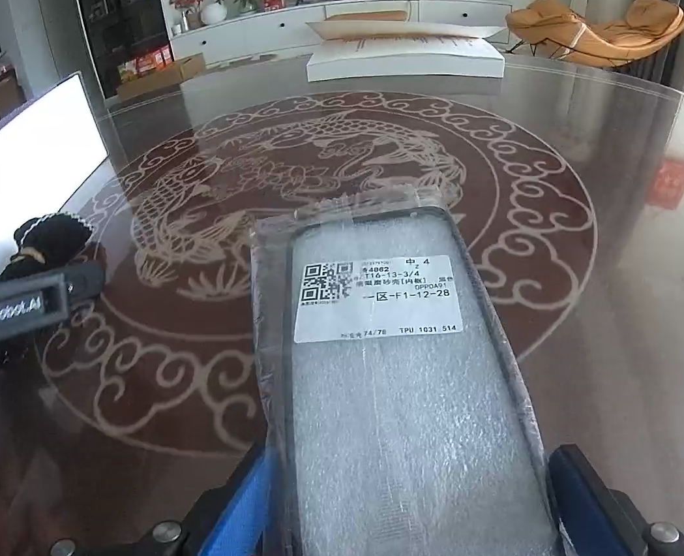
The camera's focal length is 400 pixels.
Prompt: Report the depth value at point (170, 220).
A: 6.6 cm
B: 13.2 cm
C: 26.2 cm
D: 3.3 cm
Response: C: 26.2 cm

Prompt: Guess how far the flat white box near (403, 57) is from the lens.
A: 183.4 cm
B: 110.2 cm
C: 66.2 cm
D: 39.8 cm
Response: D: 39.8 cm

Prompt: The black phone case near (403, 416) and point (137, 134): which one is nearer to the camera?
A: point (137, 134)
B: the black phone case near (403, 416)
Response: B: the black phone case near (403, 416)

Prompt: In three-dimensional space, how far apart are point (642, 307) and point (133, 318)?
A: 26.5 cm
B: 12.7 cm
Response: A: 26.5 cm

